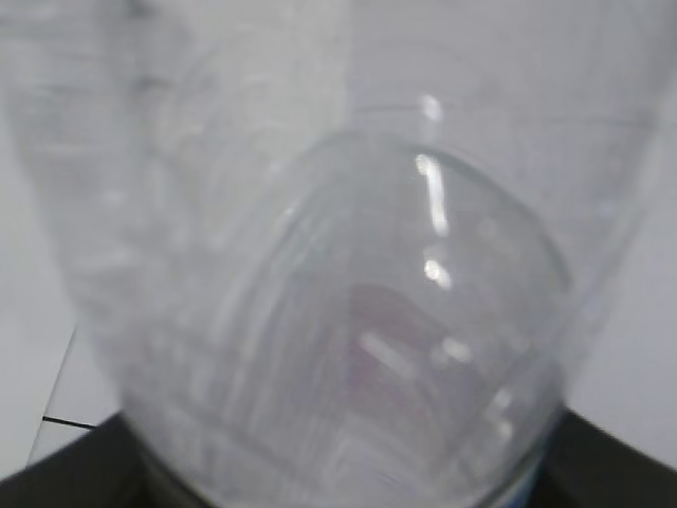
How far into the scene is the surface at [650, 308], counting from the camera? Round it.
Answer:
approximately 15 inches
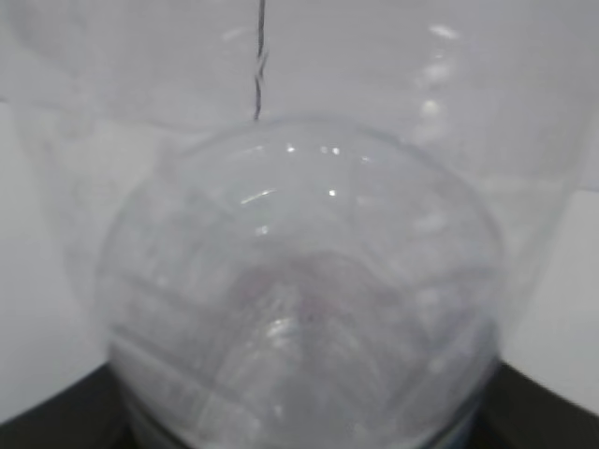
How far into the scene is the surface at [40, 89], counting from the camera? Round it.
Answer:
approximately 14 inches
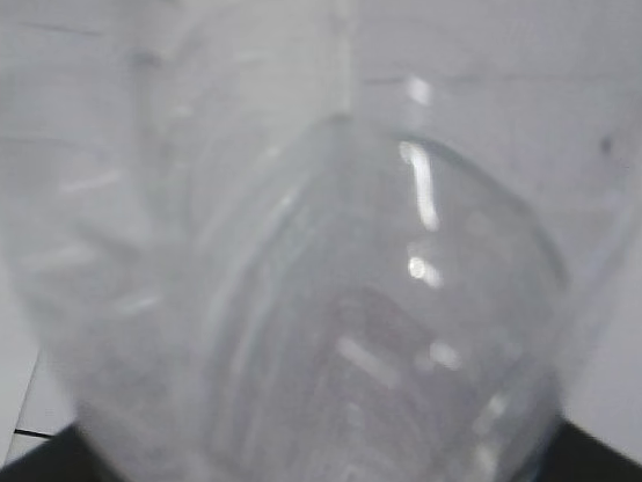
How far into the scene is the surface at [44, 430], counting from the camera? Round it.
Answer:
approximately 21 inches
